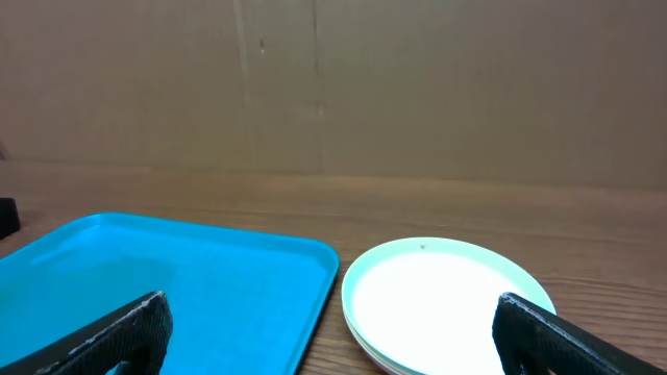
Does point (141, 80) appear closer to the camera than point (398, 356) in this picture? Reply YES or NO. NO.
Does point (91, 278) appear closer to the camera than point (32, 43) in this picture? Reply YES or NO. YES.
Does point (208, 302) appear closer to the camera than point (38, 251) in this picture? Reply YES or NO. YES.
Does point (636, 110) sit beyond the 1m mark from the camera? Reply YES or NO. NO.
